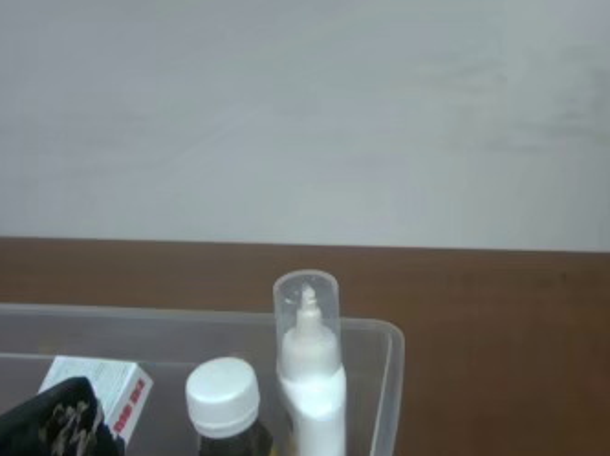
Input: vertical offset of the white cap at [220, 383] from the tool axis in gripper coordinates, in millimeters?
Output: In the tool frame, the vertical correction needed to align with the white cap at [220, 383] is 112 millimeters down.
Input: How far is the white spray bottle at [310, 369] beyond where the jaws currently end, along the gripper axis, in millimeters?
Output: Roughly 144 millimeters.
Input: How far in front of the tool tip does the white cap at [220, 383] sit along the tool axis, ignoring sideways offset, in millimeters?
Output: 127 millimeters more.
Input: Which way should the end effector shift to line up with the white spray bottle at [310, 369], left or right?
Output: Left for the white spray bottle at [310, 369].
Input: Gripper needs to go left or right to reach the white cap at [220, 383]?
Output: Left, no doubt.
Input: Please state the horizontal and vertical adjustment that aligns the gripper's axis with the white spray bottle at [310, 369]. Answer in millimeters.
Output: Move the gripper 35 millimeters left and 117 millimeters down.
